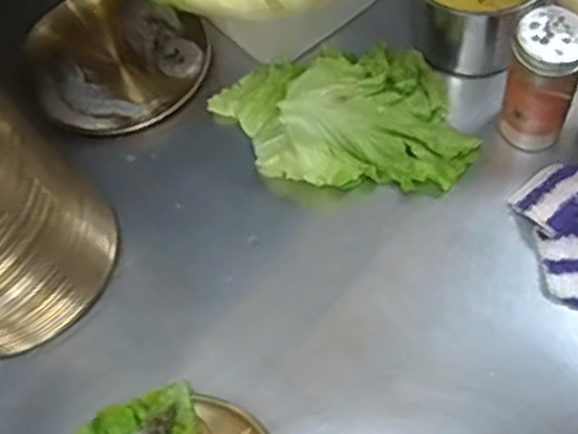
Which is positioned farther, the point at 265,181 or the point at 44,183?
the point at 265,181

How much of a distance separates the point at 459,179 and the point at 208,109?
233 mm

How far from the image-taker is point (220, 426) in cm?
55.8

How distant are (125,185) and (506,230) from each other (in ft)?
1.072

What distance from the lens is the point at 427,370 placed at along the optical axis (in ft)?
1.803

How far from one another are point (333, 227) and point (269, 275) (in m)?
0.066

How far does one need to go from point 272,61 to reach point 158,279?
21.9cm

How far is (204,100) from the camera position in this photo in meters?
0.692

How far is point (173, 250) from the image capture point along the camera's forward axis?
25.45 inches

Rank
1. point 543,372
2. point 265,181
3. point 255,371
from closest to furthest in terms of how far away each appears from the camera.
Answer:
point 543,372 → point 255,371 → point 265,181

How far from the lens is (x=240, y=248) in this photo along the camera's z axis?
0.633 m

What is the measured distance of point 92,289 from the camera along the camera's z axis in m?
0.640

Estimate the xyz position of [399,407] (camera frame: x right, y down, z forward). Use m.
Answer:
(0.083, 0.143, 0.541)

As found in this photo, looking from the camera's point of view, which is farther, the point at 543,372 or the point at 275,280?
the point at 275,280

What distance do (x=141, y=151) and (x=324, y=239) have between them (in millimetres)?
182

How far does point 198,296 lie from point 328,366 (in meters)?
0.126

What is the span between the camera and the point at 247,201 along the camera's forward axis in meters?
0.646

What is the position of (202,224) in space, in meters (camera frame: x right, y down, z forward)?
(-0.067, 0.007, 0.648)

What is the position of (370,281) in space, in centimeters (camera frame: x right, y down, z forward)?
(6.8, 5.3, 59.7)

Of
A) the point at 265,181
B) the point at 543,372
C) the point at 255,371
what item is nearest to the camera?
the point at 543,372

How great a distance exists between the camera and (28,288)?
24.22 inches

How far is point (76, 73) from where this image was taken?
720 mm
